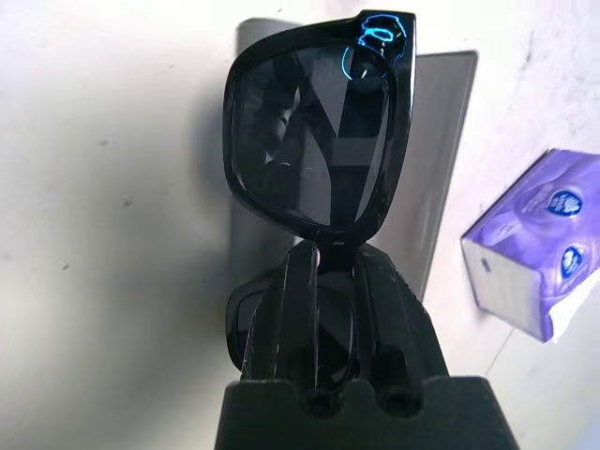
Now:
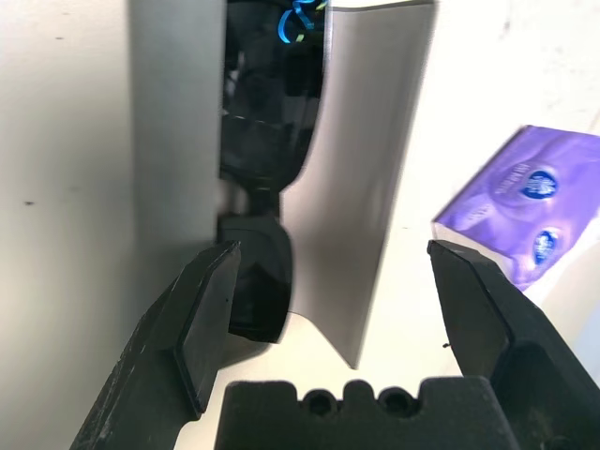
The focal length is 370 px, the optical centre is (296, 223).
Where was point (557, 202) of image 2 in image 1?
[583, 220]
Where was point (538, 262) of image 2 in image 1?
[565, 277]
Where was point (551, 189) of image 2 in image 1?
[577, 207]
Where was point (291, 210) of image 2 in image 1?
hidden
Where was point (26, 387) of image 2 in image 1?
[110, 362]
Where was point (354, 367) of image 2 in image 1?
hidden
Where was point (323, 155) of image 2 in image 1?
hidden
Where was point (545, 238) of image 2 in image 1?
[571, 253]
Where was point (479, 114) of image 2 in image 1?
[504, 138]
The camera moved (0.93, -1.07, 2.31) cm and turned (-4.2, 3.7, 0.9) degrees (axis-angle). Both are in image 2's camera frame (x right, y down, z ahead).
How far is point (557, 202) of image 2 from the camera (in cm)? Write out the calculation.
Match in image 1: (583, 220)
Lens distortion: small
Corrected for the turn = (583, 220) rotated by (4.2, -3.7, -0.9) degrees = (547, 189)
Parallax in y = 189 − 202 = -13 px
Pixels from centre = 189 − 223 = -34 px
Depth = (focal length × move down − pixels from centre × move ahead) / parallax = (370 × (-1.07) − (-34) × 2.31) / (-13) = (-395.9 − (-78.54)) / (-13) = -317.36 / (-13) = 24.4 cm
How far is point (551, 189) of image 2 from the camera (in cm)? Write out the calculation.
Match in image 1: (577, 207)
Lens distortion: small
Corrected for the turn = (577, 207) rotated by (4.2, -3.7, -0.9) degrees = (542, 177)
Parallax in y = 177 − 189 = -12 px
Pixels from centre = 177 − 223 = -46 px
Depth = (focal length × move down − pixels from centre × move ahead) / parallax = (370 × (-1.07) − (-46) × 2.31) / (-12) = (-395.9 − (-106.26)) / (-12) = -289.64 / (-12) = 24.1 cm
